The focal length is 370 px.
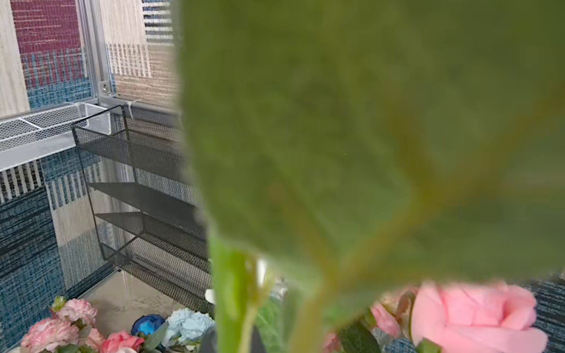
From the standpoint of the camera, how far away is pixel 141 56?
69.9 centimetres

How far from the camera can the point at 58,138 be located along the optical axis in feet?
2.070

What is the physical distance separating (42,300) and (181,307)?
0.312m

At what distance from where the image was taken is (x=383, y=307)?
9.60 inches

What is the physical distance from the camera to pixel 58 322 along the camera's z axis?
0.594 meters

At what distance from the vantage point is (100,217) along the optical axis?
838 mm

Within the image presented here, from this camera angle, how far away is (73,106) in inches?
27.72

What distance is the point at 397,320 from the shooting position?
0.771 feet

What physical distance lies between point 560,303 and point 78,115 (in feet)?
2.694

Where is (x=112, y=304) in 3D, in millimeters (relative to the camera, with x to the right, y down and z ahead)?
(-376, 261, 785)

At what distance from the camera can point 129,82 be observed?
2.432ft

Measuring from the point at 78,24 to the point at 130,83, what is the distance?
0.522 feet

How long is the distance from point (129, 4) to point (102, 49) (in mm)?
135

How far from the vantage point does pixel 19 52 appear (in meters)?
0.611

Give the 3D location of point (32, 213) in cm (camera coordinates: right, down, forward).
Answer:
(-52.0, 7.3, 70.4)

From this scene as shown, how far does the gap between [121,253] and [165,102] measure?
0.344 meters

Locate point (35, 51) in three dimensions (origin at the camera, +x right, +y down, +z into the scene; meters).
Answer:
(-0.480, -0.226, 0.637)
